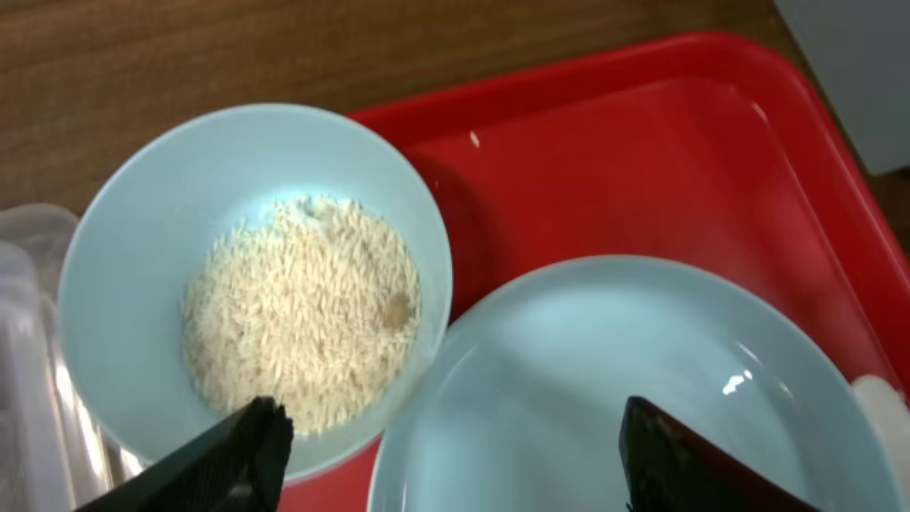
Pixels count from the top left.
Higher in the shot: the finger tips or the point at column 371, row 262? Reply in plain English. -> The point at column 371, row 262 is higher in the shot.
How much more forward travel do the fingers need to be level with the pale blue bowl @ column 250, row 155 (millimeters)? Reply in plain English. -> 96 mm in the pointing direction.
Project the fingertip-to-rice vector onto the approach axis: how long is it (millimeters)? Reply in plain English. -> Something like 79 mm.
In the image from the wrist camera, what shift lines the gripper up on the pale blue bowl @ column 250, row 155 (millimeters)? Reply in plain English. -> Move 74 mm to the left and 32 mm up to align with the pale blue bowl @ column 250, row 155.
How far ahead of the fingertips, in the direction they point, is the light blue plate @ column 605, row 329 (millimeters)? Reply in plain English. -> About 87 mm.
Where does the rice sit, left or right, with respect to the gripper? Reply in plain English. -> From what I can see, left.
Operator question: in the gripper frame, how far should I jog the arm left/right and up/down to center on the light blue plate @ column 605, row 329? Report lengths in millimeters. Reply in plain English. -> The sideways and vertical offset from the gripper's axis to the light blue plate @ column 605, row 329 is 62 mm to the right and 38 mm down.
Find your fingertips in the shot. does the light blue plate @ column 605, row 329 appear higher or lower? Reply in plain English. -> The light blue plate @ column 605, row 329 is higher in the shot.
